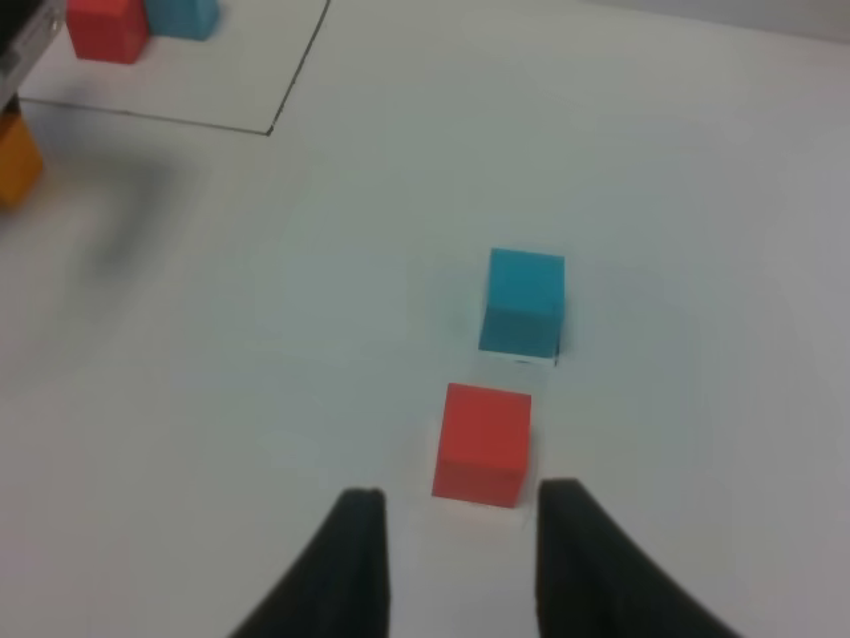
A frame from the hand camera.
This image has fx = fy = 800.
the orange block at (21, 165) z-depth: 46.7 cm
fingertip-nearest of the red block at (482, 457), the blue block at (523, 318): the red block
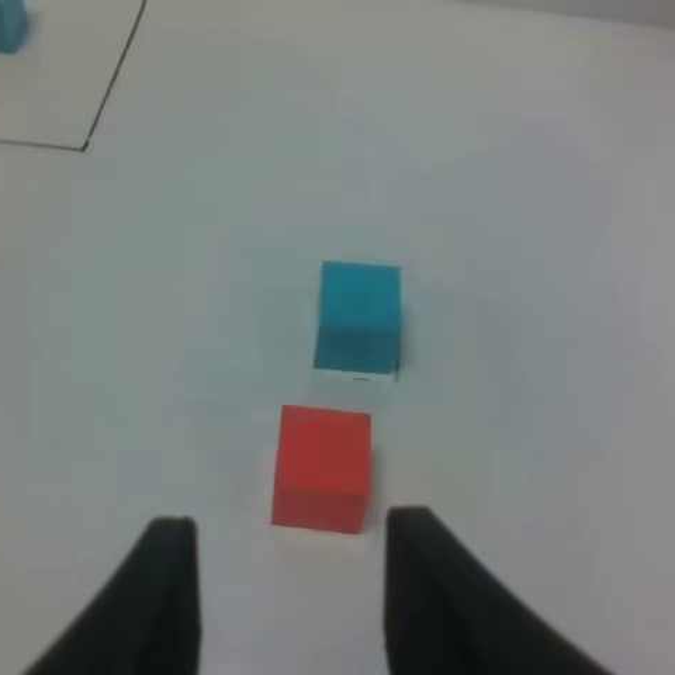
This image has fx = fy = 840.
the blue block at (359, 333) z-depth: 40.1 cm
